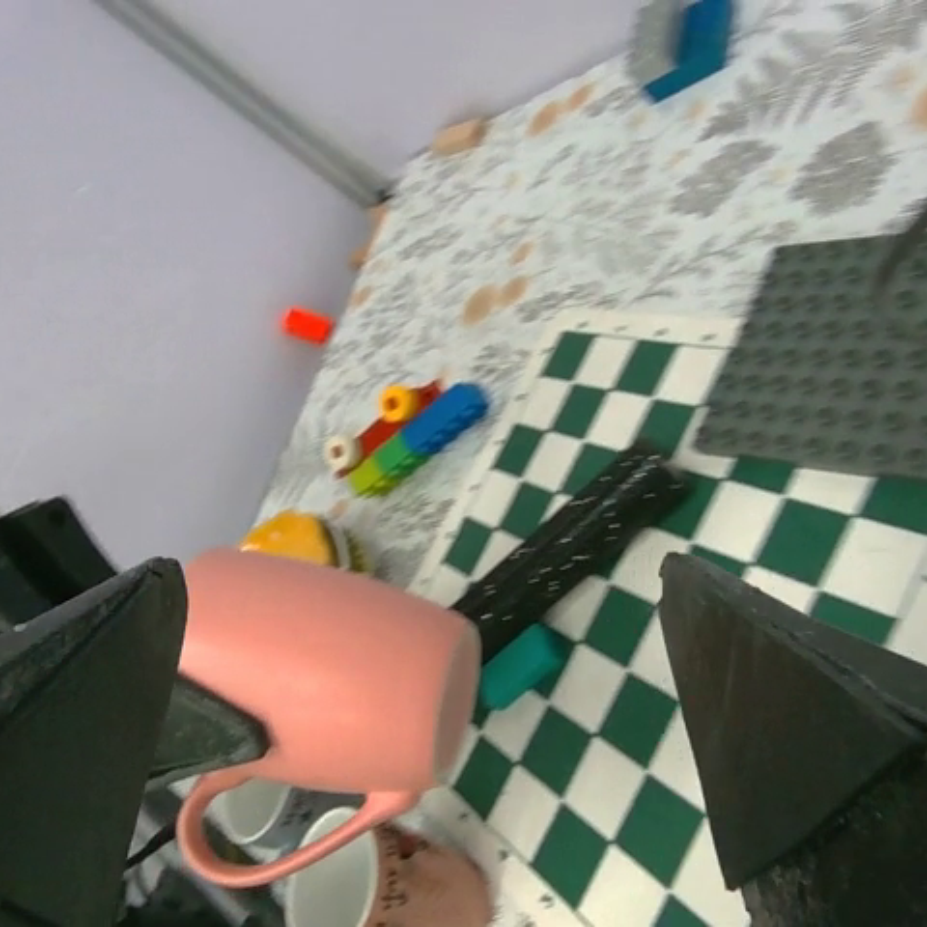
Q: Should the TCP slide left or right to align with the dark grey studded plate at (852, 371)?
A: right
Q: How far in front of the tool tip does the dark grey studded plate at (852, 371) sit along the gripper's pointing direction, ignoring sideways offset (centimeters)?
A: about 20.9 cm
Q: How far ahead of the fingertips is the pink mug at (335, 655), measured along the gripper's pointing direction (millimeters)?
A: about 48 mm
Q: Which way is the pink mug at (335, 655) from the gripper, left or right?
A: left
